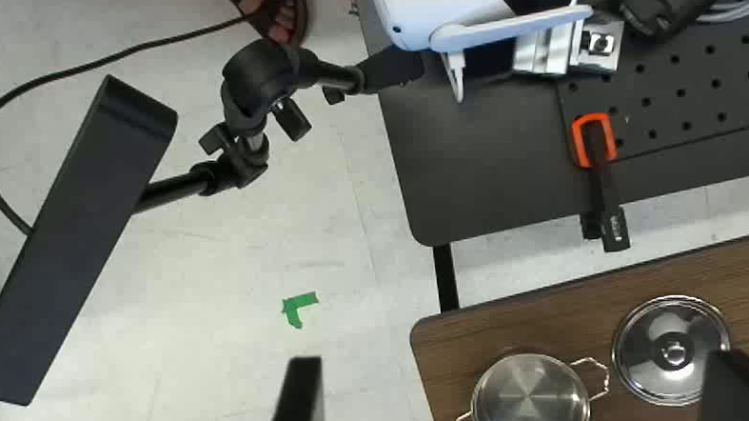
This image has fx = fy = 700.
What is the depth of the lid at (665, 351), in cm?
60.1
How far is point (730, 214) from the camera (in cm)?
129.2
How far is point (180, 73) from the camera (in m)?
1.398
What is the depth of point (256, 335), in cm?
145.0
